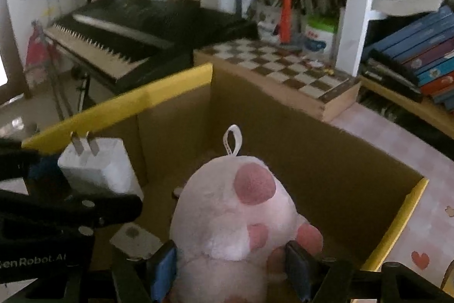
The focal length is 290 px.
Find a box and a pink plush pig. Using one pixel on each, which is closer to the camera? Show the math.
Box: pixel (318, 137), depth ≈ 22.7 cm
Pink plush pig: pixel (237, 199), depth ≈ 12.2 cm
Comparison: 12.2 < 22.7
Closer to the camera: pink plush pig
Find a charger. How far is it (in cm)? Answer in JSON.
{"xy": [99, 168], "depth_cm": 15.0}
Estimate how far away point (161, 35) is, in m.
0.618
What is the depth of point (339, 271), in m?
0.084
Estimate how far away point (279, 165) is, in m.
0.279
